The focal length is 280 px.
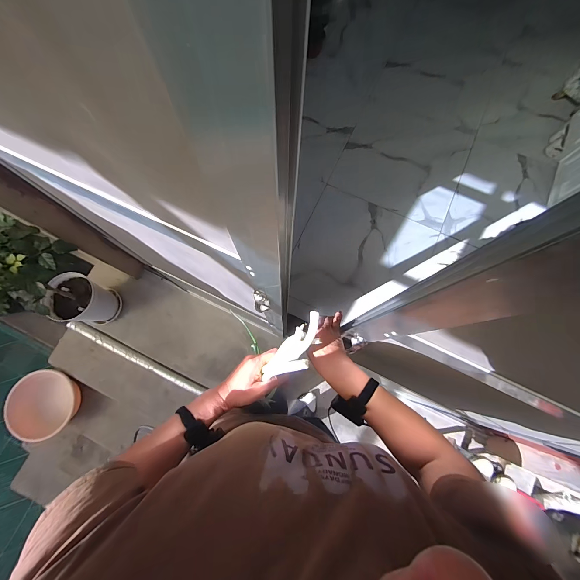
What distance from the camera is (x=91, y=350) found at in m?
1.681

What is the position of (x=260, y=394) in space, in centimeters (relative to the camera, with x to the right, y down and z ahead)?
(-5.4, 19.2, 51.3)

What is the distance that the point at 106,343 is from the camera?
5.452 feet

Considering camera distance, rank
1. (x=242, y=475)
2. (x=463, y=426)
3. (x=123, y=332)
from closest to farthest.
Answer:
(x=242, y=475), (x=463, y=426), (x=123, y=332)

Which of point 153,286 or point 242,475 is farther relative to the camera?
point 153,286

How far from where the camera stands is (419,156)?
2.110 m

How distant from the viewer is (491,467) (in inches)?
47.85

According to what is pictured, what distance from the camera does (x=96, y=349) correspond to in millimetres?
1682

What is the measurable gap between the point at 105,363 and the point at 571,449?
2.078m

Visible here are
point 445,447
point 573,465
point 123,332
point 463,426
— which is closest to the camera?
point 445,447

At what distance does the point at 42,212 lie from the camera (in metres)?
1.043

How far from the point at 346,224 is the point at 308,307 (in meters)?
0.595

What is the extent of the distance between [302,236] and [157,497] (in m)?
1.658

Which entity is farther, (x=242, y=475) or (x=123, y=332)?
(x=123, y=332)

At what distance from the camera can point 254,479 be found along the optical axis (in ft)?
0.963

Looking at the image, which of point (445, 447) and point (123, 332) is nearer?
point (445, 447)

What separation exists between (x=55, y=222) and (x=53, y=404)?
1074 millimetres

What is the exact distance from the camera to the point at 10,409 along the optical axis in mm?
1604

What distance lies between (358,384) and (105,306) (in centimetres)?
161.7

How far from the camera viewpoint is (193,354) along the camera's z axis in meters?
1.701

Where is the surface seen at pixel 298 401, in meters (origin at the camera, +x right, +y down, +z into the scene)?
(0.044, 0.609, 1.531)

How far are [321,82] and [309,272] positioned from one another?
1.379 meters

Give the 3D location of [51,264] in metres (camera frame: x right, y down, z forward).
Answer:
(-0.850, -0.090, 0.997)
